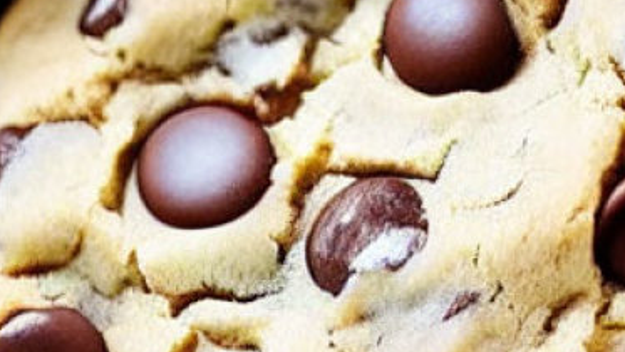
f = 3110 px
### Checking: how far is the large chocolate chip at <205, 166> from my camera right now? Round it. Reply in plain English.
The photo places the large chocolate chip at <205, 166> at a depth of 28 centimeters.

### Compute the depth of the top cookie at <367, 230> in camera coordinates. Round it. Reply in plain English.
The range from the camera to the top cookie at <367, 230> is 28 centimeters.

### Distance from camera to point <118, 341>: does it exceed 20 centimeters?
yes

